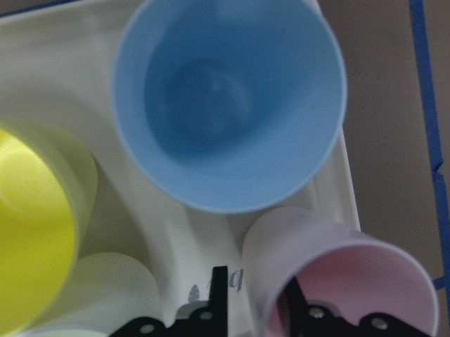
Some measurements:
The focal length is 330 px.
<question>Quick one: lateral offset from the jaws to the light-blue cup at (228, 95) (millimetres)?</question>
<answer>left: 12 mm</answer>
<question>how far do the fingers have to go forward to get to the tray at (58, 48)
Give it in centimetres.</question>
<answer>1.7 cm</answer>
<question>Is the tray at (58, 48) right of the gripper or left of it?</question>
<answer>left</answer>
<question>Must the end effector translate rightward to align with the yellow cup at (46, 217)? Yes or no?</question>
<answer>no</answer>
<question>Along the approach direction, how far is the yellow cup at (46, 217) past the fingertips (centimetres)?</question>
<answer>1.7 cm</answer>
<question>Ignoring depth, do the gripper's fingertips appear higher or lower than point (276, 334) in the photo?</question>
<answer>higher</answer>
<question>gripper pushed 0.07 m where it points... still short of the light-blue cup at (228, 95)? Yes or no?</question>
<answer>no</answer>
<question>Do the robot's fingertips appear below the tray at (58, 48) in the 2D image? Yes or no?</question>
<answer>yes</answer>
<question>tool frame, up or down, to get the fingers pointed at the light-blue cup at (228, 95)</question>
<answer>up</answer>
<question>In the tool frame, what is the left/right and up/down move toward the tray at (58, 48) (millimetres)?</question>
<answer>left: 98 mm, then up: 118 mm</answer>
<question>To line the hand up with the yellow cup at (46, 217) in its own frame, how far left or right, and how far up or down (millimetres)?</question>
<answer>left: 109 mm, then up: 30 mm</answer>
